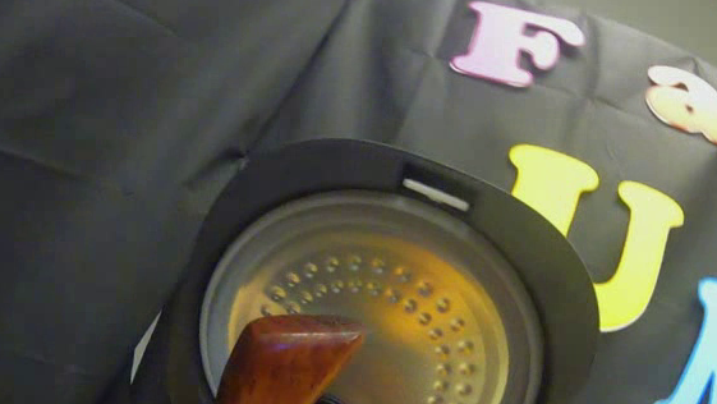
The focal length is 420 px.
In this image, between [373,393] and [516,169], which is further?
[516,169]

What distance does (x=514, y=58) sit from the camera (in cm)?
92.6

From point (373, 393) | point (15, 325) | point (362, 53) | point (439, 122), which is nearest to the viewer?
point (373, 393)

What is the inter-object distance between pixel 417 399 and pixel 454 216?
11.4 centimetres

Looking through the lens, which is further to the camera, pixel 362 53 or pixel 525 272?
pixel 362 53

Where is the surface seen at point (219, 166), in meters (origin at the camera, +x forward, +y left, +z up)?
(0.930, 0.316, 0.101)

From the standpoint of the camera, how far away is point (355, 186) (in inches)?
7.82

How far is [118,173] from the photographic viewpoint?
2.335 ft

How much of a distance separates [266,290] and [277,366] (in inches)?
5.57

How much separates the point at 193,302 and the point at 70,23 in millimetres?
729

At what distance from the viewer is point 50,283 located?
0.59m

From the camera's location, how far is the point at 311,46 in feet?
3.84

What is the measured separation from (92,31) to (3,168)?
35.0 centimetres

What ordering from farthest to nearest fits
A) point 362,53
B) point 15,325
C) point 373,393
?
point 362,53 > point 15,325 > point 373,393

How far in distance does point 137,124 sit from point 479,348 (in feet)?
2.57

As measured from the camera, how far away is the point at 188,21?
81.7 centimetres

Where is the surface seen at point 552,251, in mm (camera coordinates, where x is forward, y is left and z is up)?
(170, -88, -18)

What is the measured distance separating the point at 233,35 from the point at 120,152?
45.2 centimetres

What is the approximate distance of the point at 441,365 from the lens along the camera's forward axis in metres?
0.20

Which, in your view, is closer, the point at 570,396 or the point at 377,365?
the point at 570,396

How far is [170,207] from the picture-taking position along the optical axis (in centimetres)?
82.4

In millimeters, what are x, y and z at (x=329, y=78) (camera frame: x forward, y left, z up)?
(1003, 54, 353)

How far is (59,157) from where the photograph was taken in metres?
0.60
